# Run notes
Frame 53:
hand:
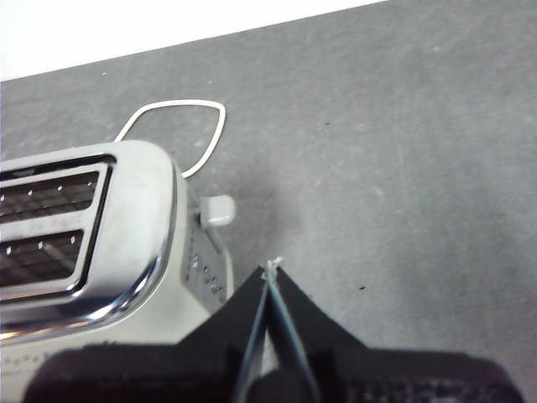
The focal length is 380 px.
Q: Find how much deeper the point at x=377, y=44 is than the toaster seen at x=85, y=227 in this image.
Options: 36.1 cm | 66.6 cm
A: 36.1 cm
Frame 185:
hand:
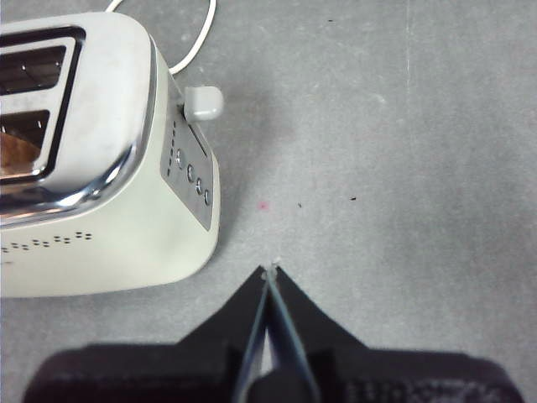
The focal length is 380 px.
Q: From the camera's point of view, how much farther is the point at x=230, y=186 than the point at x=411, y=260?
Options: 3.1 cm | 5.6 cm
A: 5.6 cm
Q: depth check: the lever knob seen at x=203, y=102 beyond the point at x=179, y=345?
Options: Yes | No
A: Yes
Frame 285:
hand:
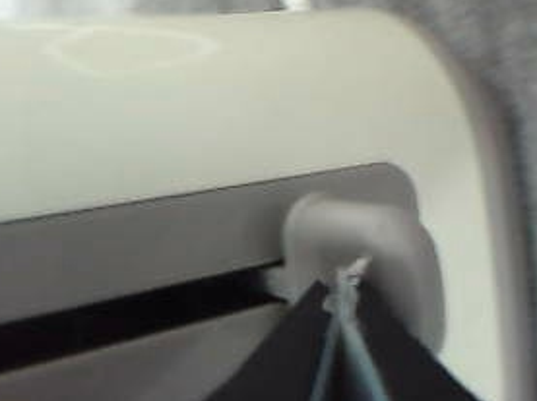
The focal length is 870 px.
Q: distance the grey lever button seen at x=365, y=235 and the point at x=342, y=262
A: 0.6 cm
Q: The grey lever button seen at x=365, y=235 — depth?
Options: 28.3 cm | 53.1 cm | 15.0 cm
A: 15.0 cm
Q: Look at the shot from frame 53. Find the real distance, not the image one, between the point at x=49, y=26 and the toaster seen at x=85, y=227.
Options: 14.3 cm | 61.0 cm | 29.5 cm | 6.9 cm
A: 61.0 cm
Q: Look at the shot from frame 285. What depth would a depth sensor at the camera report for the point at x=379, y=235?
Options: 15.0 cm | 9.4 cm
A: 15.0 cm
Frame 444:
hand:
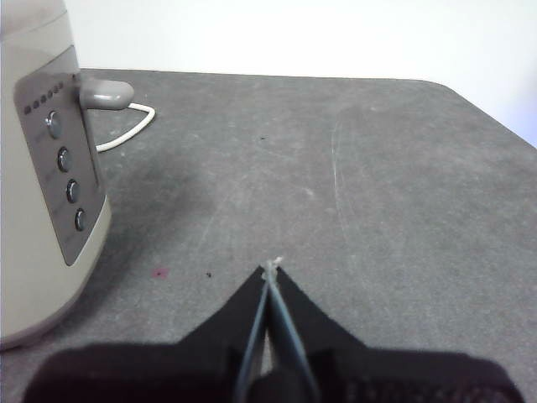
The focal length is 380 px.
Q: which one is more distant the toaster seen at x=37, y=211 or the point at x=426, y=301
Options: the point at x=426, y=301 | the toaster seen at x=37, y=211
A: the point at x=426, y=301
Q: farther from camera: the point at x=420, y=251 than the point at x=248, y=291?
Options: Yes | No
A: Yes
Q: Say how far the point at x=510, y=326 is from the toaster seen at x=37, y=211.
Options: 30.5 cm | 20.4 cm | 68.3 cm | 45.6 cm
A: 30.5 cm
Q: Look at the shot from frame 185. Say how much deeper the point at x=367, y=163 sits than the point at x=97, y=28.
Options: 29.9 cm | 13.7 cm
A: 13.7 cm
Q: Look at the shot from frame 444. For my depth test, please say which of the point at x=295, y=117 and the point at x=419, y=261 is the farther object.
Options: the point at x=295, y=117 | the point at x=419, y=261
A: the point at x=295, y=117
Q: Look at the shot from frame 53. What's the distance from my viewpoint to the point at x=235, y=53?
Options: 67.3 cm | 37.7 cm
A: 67.3 cm
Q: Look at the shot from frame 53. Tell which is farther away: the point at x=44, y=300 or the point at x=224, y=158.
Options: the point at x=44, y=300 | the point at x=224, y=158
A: the point at x=224, y=158
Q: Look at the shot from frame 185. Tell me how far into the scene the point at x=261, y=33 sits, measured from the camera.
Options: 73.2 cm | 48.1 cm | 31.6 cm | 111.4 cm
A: 48.1 cm
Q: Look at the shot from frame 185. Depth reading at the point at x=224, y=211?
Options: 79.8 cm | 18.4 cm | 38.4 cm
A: 38.4 cm
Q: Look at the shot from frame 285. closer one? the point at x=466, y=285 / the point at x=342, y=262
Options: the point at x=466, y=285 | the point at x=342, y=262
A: the point at x=342, y=262
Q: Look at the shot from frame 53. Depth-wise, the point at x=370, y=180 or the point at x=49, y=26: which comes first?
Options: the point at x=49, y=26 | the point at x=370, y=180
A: the point at x=370, y=180
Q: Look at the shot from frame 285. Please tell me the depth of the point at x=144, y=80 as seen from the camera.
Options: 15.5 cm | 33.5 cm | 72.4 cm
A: 15.5 cm
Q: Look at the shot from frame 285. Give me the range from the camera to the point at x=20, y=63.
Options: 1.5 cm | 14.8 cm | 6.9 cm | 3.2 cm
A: 14.8 cm
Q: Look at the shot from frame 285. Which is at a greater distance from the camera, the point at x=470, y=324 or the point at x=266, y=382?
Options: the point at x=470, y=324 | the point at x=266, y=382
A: the point at x=470, y=324
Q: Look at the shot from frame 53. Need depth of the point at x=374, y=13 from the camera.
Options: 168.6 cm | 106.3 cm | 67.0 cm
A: 67.0 cm
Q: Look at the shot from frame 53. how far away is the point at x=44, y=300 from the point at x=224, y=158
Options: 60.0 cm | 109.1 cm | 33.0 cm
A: 33.0 cm
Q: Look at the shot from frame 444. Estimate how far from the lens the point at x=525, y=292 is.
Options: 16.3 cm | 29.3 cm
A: 29.3 cm
